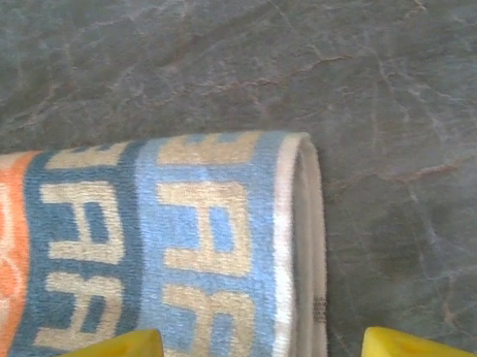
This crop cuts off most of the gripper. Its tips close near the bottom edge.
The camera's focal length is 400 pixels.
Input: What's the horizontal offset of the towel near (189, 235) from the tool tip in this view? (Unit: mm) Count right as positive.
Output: -28
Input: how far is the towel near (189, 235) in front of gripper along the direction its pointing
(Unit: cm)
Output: 6.5
